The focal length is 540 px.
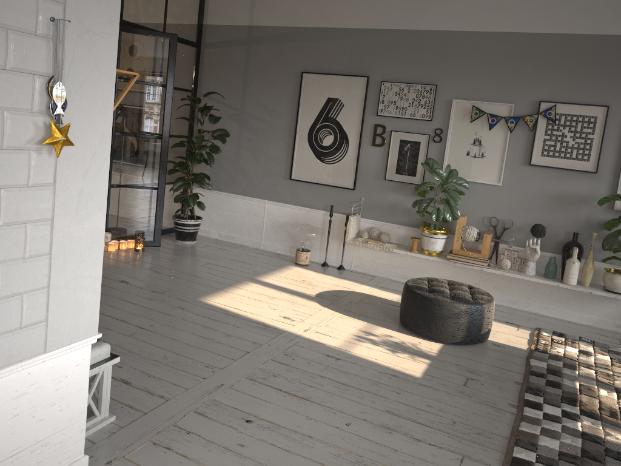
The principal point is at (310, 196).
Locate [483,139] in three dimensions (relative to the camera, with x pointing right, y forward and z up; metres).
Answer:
(1.70, 5.27, 0.56)

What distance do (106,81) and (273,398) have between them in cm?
191

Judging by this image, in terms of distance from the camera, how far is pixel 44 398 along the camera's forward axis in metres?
1.96

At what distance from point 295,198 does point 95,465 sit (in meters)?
4.22

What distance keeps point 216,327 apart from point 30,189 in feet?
7.69

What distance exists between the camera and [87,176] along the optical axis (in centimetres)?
194

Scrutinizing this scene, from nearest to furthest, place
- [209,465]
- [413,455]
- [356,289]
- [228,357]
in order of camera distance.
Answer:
[209,465] < [413,455] < [228,357] < [356,289]

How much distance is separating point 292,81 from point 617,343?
4137mm

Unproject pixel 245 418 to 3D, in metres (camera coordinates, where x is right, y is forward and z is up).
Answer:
(-0.33, 2.72, -1.13)

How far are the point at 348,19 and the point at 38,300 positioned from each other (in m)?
4.79

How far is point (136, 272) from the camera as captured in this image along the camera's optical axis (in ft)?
16.3

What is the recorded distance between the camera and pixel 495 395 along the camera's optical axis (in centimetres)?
331

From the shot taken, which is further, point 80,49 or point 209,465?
point 209,465

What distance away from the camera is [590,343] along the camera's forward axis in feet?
14.5

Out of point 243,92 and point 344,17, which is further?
point 243,92

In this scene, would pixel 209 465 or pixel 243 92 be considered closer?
pixel 209 465

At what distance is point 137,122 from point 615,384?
4.86 m

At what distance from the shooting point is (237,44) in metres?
6.47

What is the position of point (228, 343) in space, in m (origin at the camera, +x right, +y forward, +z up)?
(-0.56, 3.63, -0.99)

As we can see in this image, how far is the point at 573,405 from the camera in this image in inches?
128

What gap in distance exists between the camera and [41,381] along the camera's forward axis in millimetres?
1932

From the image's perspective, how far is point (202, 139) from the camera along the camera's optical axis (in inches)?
233

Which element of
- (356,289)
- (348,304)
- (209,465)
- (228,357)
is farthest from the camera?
(356,289)
